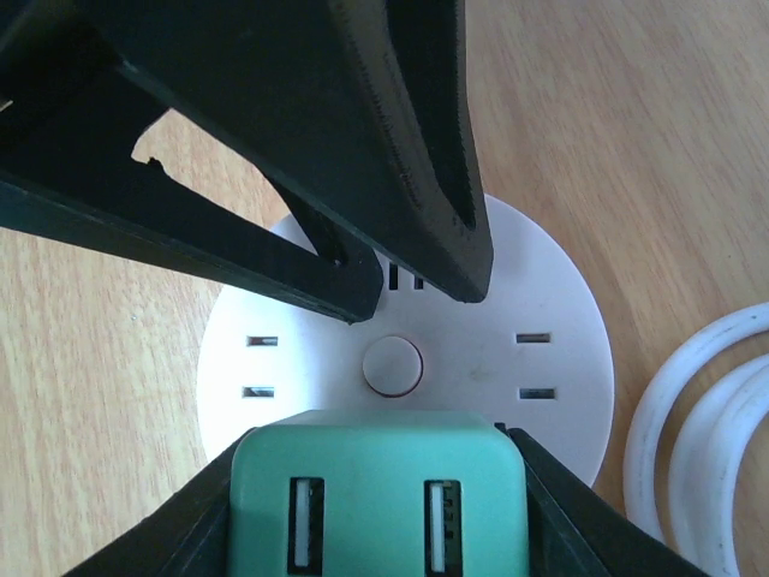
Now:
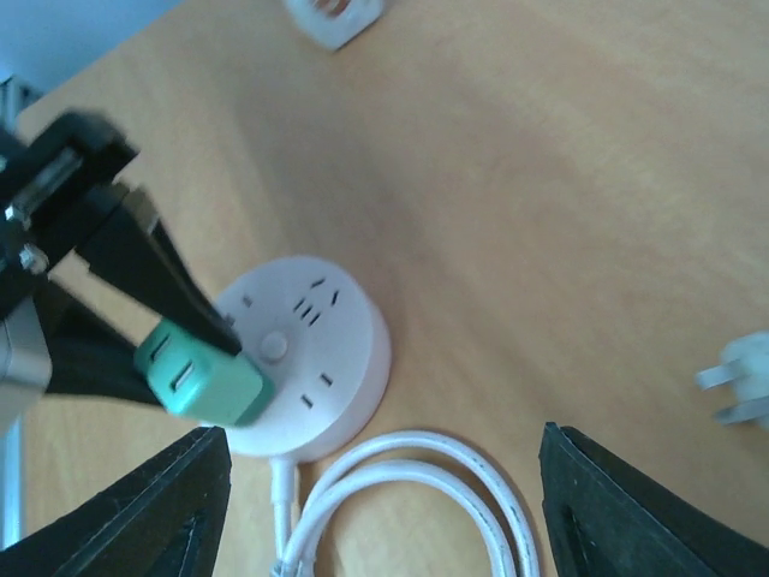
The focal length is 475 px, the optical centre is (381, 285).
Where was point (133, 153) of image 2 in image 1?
moved
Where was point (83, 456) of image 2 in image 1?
[45, 354]
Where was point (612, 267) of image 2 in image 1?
out of view
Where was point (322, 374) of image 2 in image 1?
[553, 385]
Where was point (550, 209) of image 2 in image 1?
out of view
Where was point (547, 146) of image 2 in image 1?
out of view
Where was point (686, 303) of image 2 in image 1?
out of view
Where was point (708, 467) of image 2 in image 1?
out of view
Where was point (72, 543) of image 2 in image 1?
on the gripper
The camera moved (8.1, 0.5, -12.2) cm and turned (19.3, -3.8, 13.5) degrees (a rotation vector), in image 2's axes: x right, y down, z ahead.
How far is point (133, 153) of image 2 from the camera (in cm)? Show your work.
In image 1: it moved, so can't triangulate
Depth by eye ≈ 15.9 cm
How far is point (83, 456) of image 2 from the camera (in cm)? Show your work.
In image 1: (45, 354)
Lens distortion: small
With the camera's turn undone = (45, 354) rotated by (-19.3, 3.8, -13.5) degrees = (94, 609)
Parallax in y = 609 - 456 = 153 px
Pixels from centre = 609 - 285 = 324 px
Depth = (focal length · move down - pixels from centre · move ahead) / parallax = (475 · 0.5 - 324 · (-12.2)) / 153 = (237.5 - (-3952.8)) / 153 = 4190.3 / 153 = 27.4 cm
